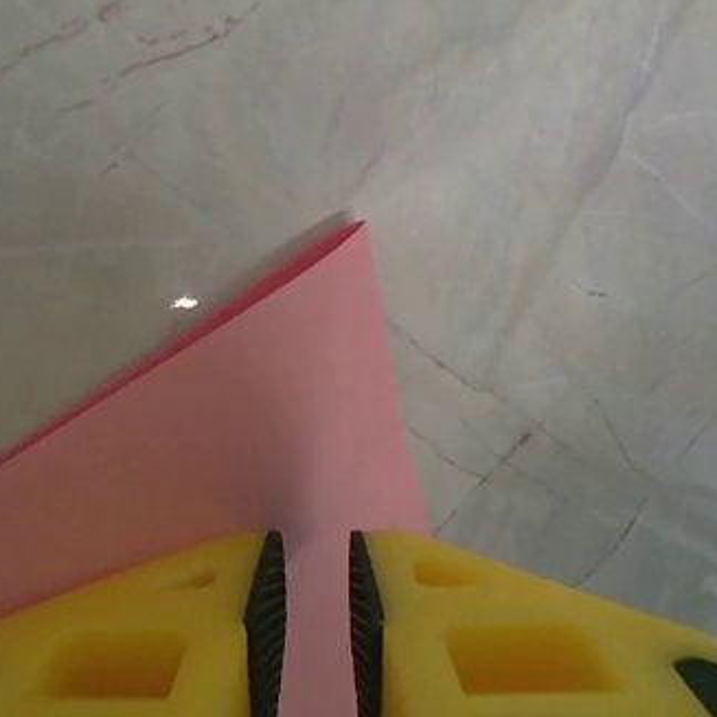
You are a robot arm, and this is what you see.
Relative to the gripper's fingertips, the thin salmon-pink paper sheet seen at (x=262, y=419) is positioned 1 cm left, 2 cm up and 0 cm forward.
